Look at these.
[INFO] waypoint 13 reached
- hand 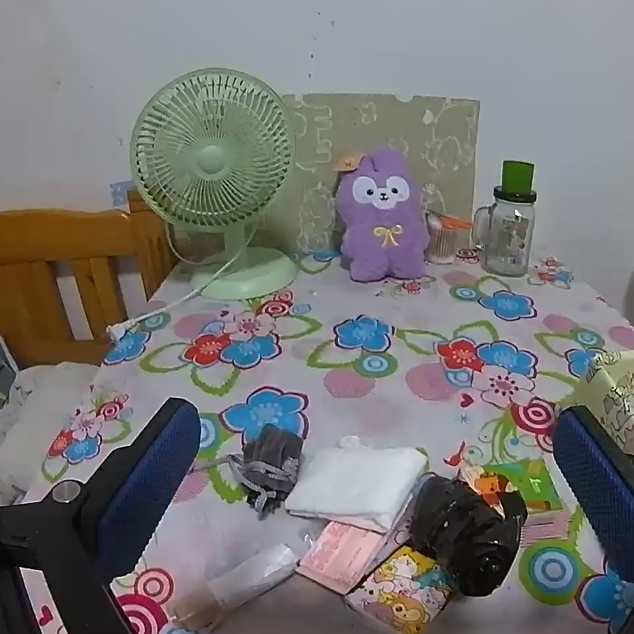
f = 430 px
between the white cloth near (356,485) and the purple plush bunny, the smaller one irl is the white cloth.
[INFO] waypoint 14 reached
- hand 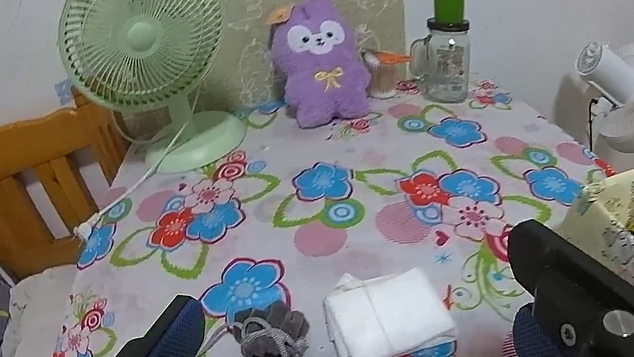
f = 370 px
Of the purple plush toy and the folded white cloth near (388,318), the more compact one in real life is the folded white cloth.
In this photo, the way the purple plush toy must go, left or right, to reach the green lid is right.
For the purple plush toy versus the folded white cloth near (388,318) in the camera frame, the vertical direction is up.
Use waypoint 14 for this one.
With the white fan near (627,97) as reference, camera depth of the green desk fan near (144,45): closer.
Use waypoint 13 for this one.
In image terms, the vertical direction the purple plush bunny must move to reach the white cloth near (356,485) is down.
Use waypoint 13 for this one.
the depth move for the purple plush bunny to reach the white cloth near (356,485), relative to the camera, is closer
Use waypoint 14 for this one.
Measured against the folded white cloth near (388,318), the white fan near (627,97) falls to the right in the image.
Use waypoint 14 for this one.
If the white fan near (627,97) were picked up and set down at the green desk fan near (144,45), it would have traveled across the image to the left.
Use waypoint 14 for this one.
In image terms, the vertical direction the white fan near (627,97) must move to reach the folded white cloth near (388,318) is down.
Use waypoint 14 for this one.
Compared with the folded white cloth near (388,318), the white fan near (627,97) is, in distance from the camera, farther.
